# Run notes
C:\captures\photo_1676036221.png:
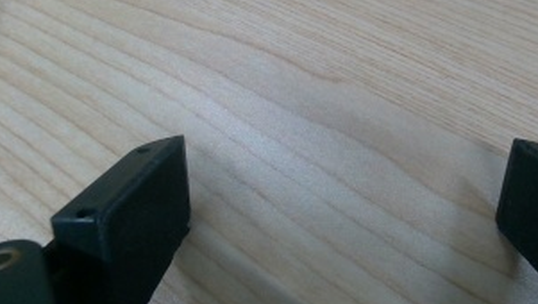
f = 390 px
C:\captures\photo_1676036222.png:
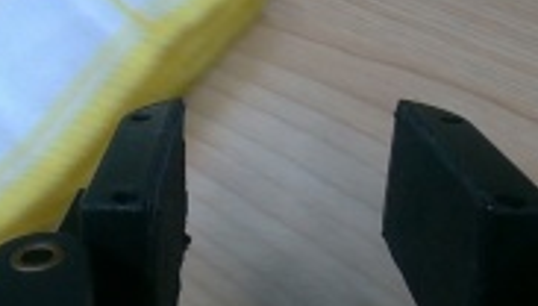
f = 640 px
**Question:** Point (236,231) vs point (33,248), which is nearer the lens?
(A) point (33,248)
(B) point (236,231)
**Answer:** (A)

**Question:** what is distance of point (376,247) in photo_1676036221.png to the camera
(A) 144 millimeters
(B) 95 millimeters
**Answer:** (B)

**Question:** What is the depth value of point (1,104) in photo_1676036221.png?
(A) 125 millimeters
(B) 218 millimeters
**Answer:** (A)

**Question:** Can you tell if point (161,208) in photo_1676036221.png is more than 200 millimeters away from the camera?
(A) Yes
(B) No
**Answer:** (B)

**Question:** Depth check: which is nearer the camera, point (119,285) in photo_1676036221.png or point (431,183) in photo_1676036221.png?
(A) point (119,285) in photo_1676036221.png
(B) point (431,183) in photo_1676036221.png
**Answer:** (A)

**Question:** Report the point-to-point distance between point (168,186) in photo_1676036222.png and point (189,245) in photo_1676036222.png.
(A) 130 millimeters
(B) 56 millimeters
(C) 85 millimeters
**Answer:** (B)

